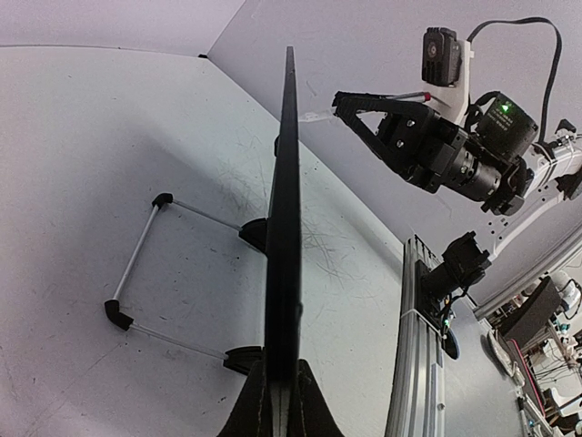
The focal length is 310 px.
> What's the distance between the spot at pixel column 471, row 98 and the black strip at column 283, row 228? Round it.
around 73 centimetres
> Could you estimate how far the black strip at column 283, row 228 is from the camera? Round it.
around 7 centimetres
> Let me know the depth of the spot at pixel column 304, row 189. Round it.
around 57 centimetres
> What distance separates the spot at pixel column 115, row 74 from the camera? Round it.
around 43 centimetres
